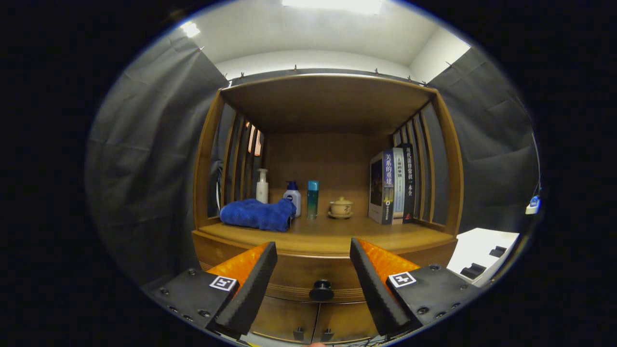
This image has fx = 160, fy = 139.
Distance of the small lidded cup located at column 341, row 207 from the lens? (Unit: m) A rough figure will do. 0.53
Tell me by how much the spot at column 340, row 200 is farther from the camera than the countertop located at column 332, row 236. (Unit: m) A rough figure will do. 0.20
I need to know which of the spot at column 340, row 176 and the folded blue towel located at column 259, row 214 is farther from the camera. spot at column 340, row 176
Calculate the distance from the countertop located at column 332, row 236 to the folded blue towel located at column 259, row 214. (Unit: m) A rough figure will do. 0.18
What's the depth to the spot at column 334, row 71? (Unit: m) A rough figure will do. 1.21
